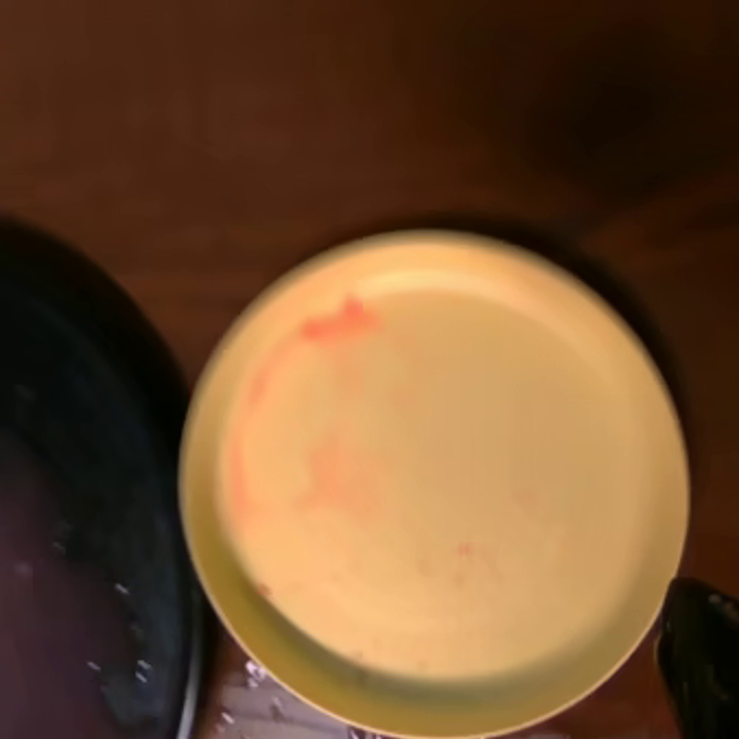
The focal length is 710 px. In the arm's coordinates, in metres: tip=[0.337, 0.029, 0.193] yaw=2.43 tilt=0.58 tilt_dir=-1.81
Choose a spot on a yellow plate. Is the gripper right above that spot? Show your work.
Yellow plate: pixel (436, 455)
Where the gripper would land: (430, 520)
Gap right in the picture ≈ 0.003 m
Gap up in the picture ≈ 0.026 m
Picture right, in the arm's axes = (cos(yaw), sin(yaw)) = (cos(2.43), sin(2.43)) = (-0.757, 0.653)
Picture up, in the arm's axes = (-sin(yaw), cos(yaw)) = (-0.653, -0.757)
Move = gap right × picture right + gap up × picture up = 0.003 × (-0.757, 0.653) + 0.026 × (-0.653, -0.757) = (-0.019, -0.018) m
Target = tip + move = (0.337, 0.029) + (-0.019, -0.018) = (0.318, 0.011) m
Distance to move = √((-0.019)² + (-0.018)²) = 0.026 m
Lined up (within 0.02 m)? 0.026 ≥ 0.02, so no
